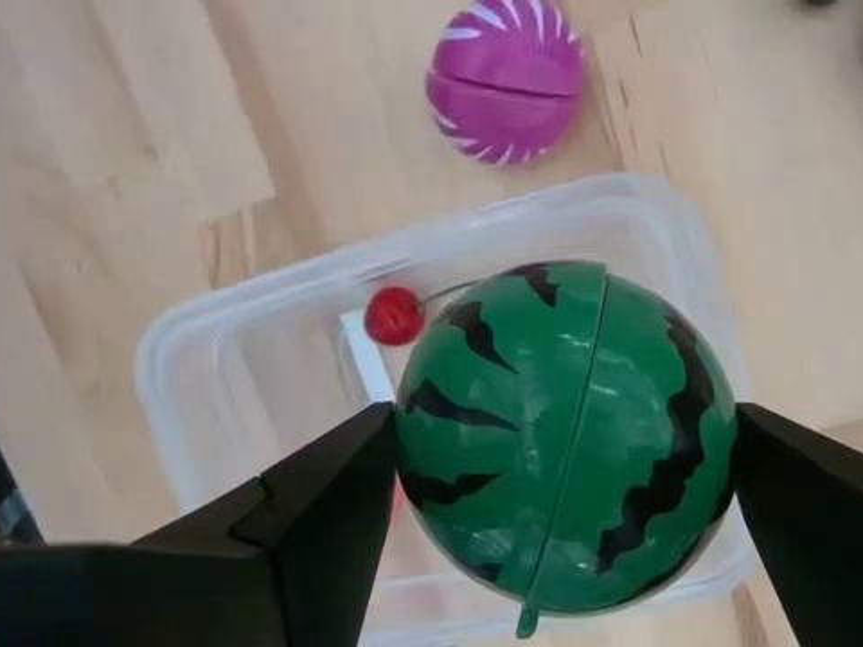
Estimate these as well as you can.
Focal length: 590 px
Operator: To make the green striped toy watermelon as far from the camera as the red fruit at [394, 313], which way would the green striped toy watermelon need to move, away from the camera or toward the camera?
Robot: Away from the camera
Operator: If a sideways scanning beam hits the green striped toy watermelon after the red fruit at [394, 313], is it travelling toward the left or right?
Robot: Right
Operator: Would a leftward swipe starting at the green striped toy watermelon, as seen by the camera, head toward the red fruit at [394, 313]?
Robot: Yes
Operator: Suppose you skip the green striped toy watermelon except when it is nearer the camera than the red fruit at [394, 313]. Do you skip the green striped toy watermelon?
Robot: No
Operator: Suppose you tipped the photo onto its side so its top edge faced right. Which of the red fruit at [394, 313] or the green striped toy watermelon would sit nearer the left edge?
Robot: The green striped toy watermelon
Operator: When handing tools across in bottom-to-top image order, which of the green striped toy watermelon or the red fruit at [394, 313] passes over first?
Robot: The green striped toy watermelon
